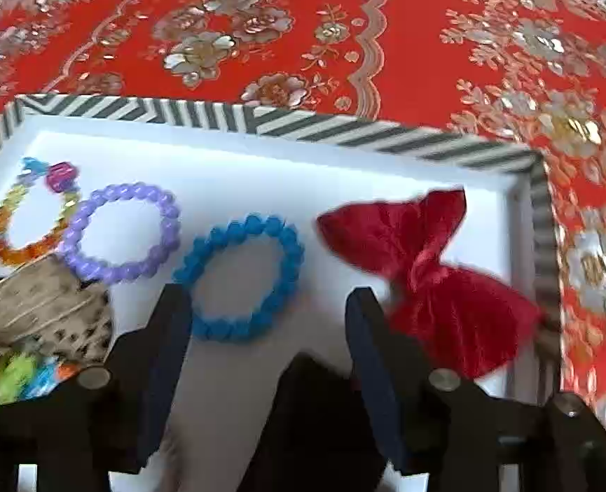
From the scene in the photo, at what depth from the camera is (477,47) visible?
282mm

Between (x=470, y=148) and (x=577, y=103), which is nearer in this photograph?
(x=470, y=148)

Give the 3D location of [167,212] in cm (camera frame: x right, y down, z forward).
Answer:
(-7.0, -1.7, 21.4)

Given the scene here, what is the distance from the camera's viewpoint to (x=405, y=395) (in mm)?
82

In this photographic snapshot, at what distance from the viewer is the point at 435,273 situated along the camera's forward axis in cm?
16.6

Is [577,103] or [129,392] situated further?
[577,103]

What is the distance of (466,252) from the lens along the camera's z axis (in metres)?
0.194

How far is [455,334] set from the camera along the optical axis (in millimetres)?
150

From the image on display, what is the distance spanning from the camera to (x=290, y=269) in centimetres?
19.2

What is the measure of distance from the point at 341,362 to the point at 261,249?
0.218ft

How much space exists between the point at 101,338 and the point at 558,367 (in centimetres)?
18.9

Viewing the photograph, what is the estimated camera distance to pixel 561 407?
0.073 metres

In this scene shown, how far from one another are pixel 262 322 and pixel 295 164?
9.0 cm

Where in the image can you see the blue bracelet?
(242, 278)

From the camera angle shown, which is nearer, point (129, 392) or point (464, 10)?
point (129, 392)

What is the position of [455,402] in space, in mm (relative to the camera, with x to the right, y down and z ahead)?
(29, 31, 76)

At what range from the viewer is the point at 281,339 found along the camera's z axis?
0.181 metres

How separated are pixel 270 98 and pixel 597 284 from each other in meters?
0.224
